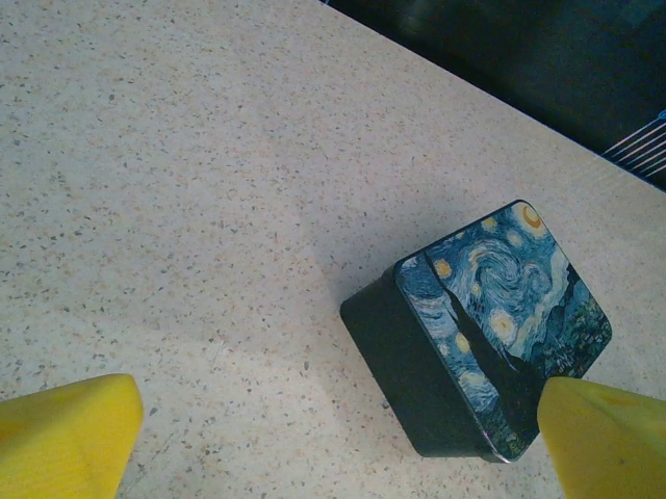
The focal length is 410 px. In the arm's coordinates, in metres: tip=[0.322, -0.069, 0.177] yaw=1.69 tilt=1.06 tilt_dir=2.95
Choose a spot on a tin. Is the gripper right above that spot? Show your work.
Tin: at (489, 322)
Where the gripper would land: (197, 441)
Error right in the image ≈ 0.154 m
Error up in the image ≈ 0.069 m
Image right, in the arm's axes = (cos(yaw), sin(yaw)) = (cos(1.69), sin(1.69)) = (-0.119, 0.993)
Image up, in the arm's axes = (-sin(yaw), cos(yaw)) = (-0.993, -0.119)
Move = error right × image right + error up × image up = 0.154 × (-0.119, 0.993) + 0.069 × (-0.993, -0.119) = (-0.087, 0.145) m
Target = tip + move = (0.322, -0.069) + (-0.087, 0.145) = (0.235, 0.076) m
Length of the move = √((-0.087)² + 0.145²) = 0.169 m
Lined up (within 0.02 m)? 0.169 ≥ 0.02, so no
